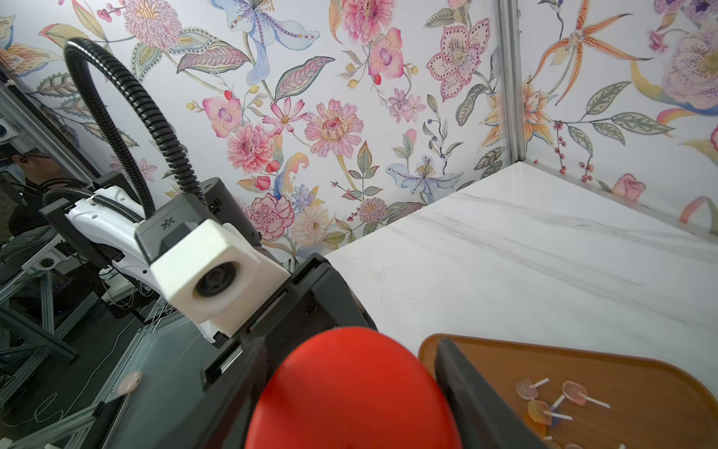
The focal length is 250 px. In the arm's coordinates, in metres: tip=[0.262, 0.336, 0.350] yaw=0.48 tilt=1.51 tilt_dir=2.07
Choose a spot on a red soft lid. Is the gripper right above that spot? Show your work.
Red soft lid: at (350, 388)
Spot straight below the gripper: (352, 358)
Gap right in the picture ≈ 0.006 m
Gap up in the picture ≈ -0.019 m
Picture right, in the arm's axes = (cos(yaw), sin(yaw)) = (cos(0.48), sin(0.48)) = (0.887, 0.462)
Picture up, in the arm's axes = (-sin(yaw), cos(yaw)) = (-0.462, 0.887)
Move = gap right × picture right + gap up × picture up = 0.006 × (0.887, 0.462) + (-0.019) × (-0.462, 0.887) = (0.014, -0.014) m
Goal = tip + move = (0.262, 0.336) + (0.014, -0.014) = (0.276, 0.322) m
Distance to move = √(0.014² + (-0.014)²) = 0.01980 m
Lined up (within 0.02 m)? 0.01980 < 0.02, so yes
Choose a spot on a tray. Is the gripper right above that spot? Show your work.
Tray: at (640, 373)
Spot straight below the gripper: (352, 358)
Gap right in the picture ≈ 0.242 m
Gap up in the picture ≈ 0.115 m (as if seen from straight overhead; perspective puts the point's pixel below the landing spot)
Picture right, in the arm's axes = (cos(yaw), sin(yaw)) = (cos(0.48), sin(0.48)) = (0.887, 0.462)
Picture up, in the arm's axes = (-sin(yaw), cos(yaw)) = (-0.462, 0.887)
Move = gap right × picture right + gap up × picture up = 0.242 × (0.887, 0.462) + 0.115 × (-0.462, 0.887) = (0.162, 0.214) m
Goal = tip + move = (0.262, 0.336) + (0.162, 0.214) = (0.424, 0.550) m
Distance to move = √(0.162² + 0.214²) = 0.268 m
Lined up (within 0.02 m)? 0.268 ≥ 0.02, so no
